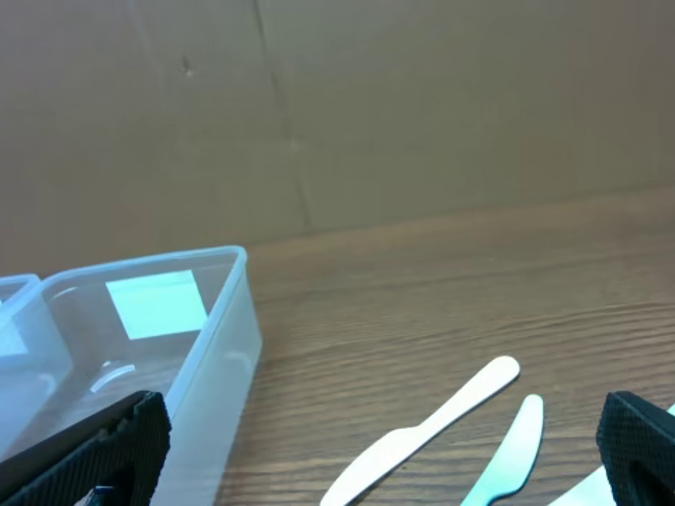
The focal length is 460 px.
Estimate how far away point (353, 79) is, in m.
0.55
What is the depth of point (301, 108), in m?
0.56
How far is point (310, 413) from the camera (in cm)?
34.5
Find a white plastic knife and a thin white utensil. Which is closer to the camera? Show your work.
White plastic knife: pixel (504, 477), depth ≈ 27.3 cm
Thin white utensil: pixel (401, 442), depth ≈ 30.7 cm
Compare the depths: 27.3 < 30.7
Closer: white plastic knife
